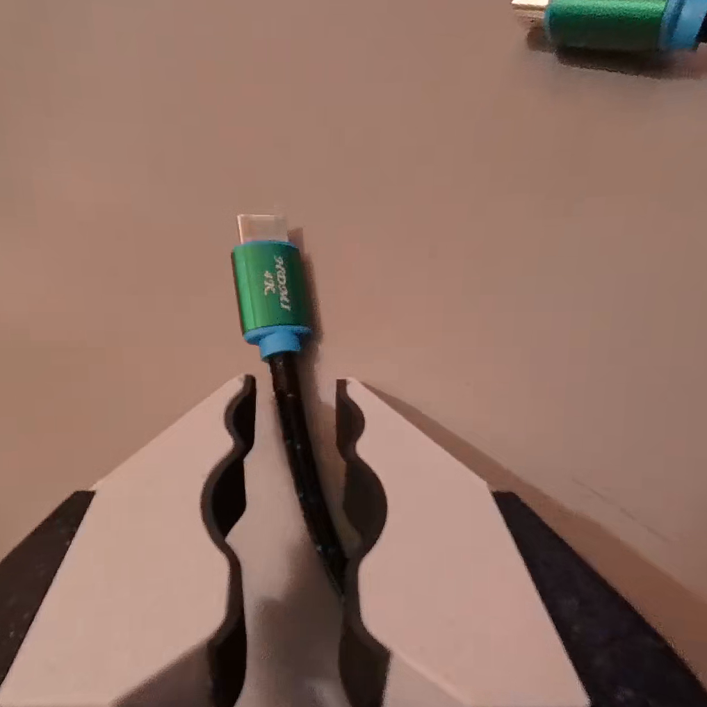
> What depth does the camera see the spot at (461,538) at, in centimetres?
About 8.5 centimetres
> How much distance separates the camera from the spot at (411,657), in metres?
About 0.064 metres
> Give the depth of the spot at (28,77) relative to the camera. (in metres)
About 0.228 metres
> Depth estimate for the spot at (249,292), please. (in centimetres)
About 15.4 centimetres
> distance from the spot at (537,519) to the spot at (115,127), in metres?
About 0.195 metres
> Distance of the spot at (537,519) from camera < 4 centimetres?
No
